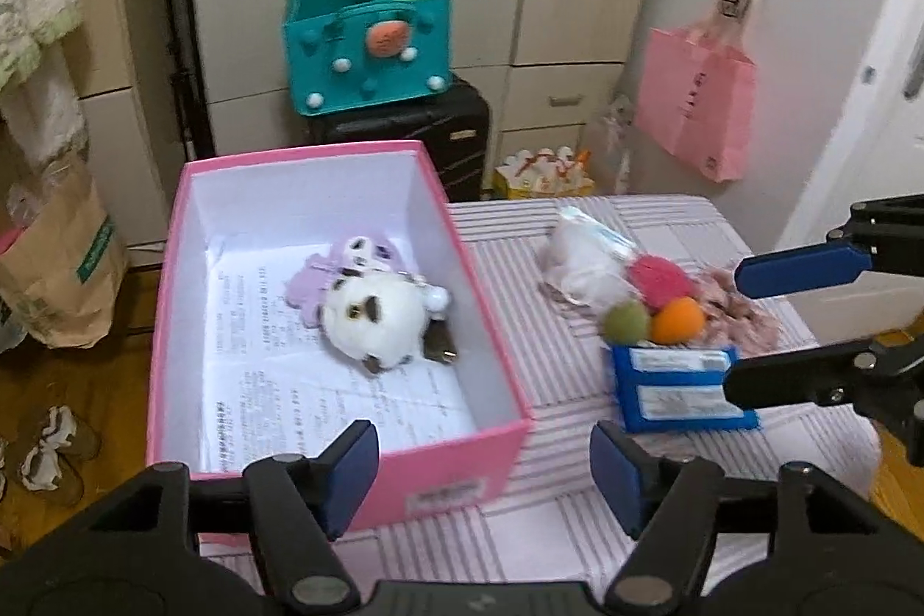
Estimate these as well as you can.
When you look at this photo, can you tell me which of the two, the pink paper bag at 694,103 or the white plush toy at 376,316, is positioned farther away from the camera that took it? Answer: the pink paper bag
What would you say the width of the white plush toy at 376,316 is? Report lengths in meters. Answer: about 0.078 meters
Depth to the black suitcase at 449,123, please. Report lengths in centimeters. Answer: about 102.4 centimeters
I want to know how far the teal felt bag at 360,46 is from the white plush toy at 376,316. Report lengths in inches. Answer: about 26.8 inches
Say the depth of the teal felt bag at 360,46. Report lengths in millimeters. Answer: about 866 millimeters
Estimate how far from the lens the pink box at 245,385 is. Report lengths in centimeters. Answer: about 39.4 centimeters
